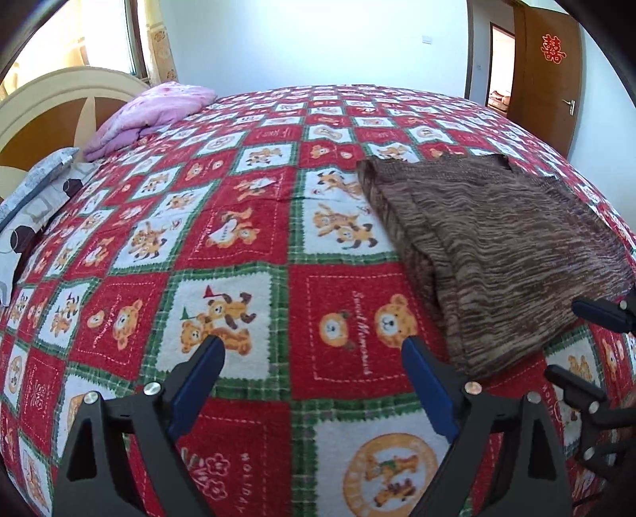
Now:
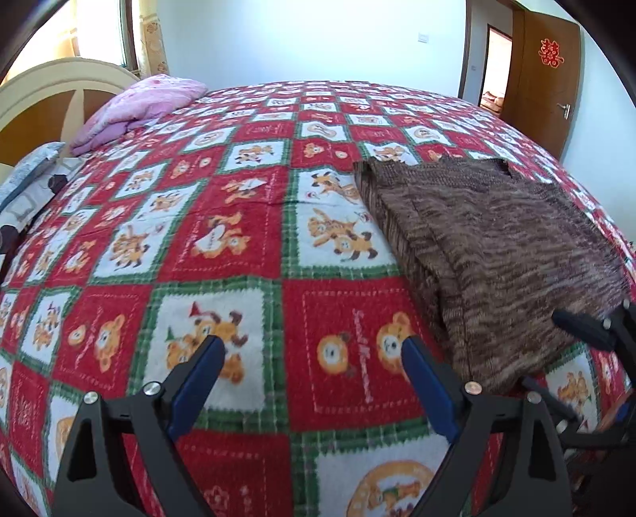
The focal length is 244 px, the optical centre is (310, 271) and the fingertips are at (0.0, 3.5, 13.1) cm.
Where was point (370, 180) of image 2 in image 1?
[372, 177]
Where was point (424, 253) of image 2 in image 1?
[420, 240]
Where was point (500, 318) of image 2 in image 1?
[495, 299]
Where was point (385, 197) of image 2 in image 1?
[384, 192]
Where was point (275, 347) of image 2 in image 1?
[280, 323]
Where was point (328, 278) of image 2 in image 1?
[330, 263]
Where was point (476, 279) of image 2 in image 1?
[469, 261]
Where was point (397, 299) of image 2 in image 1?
[395, 282]
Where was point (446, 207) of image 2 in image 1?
[443, 199]
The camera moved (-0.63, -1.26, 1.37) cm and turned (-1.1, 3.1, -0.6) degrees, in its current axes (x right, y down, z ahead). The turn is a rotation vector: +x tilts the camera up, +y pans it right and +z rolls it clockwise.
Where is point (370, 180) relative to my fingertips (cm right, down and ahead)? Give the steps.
Match in image 1: (372, 177)
Lens distortion: small
With the camera's turn undone = (372, 177) rotated by (1.1, -3.1, 0.6) degrees = (360, 173)
Disparity in x = 360 − 370 = -10 px
Pixels from centre = 360 − 310 = 50 px
Depth = (focal length × move right − pixels from centre × move ahead) ÷ disparity = (244 × (-0.63) − 50 × 1.37) ÷ (-10) = (-153.72 − 68.5) ÷ (-10) = -222.22 ÷ (-10) = 22.2 cm
Right of the camera ≈ 5.8 cm
Down from the camera ≈ -8.8 cm
Offset = (right, down, depth) − fingertips = (5.8, -8.8, 22.2) − (0.0, 3.5, 13.1) = (5.8, -12.3, 9.1) cm
Is that point where the fingertips would close? no
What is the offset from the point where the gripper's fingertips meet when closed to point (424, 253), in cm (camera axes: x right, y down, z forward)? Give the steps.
Match in image 1: (420, 240)
Lens distortion: small
With the camera's turn undone = (420, 240) rotated by (1.1, -3.1, 0.6) degrees = (405, 237)
Disparity in x = 405 − 424 = -19 px
Pixels from centre = 405 − 310 = 95 px
Depth = (focal length × move right − pixels from centre × move ahead) ÷ disparity = (244 × (-0.63) − 95 × 1.37) ÷ (-19) = (-153.72 − 130.15) ÷ (-19) = -283.87 ÷ (-19) = 14.9 cm
Right of the camera ≈ 7.6 cm
Down from the camera ≈ -1.2 cm
Offset = (right, down, depth) − fingertips = (7.6, -1.2, 14.9) − (0.0, 3.5, 13.1) = (7.6, -4.7, 1.8) cm
Is that point where the fingertips would close? no
